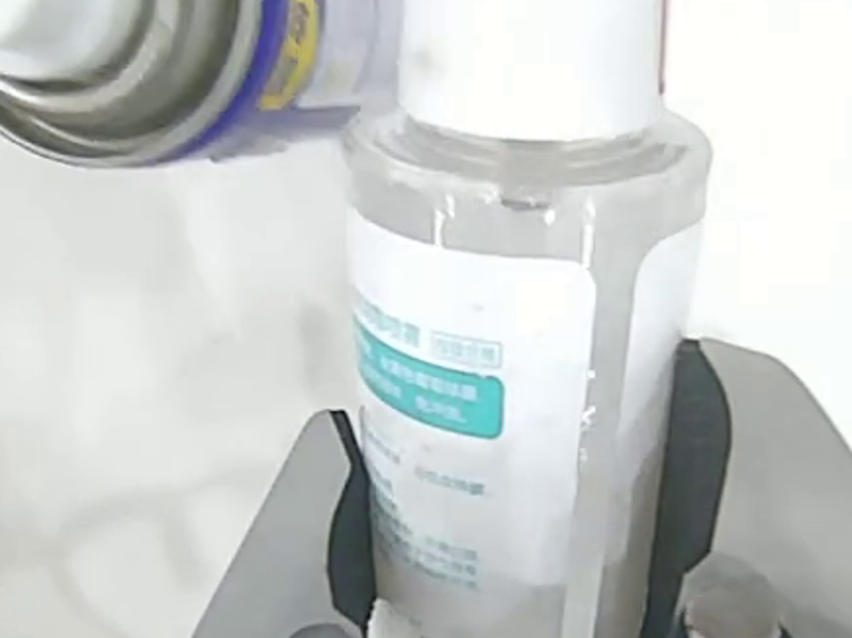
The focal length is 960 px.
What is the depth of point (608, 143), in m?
0.09
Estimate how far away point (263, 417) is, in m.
0.23
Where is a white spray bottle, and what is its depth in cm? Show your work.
Position in the image: (531, 181)
Opposite edges: (353, 203), (703, 191)
Span in the image = sqrt((703 - 353)^2 + (203 - 191)^2) = 350 px
Physical span: about 3.4 cm
Distance = focal length * physical span / span in the image = 960 * 3.4 / 350 = 9.3 cm
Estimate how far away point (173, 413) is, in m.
0.23
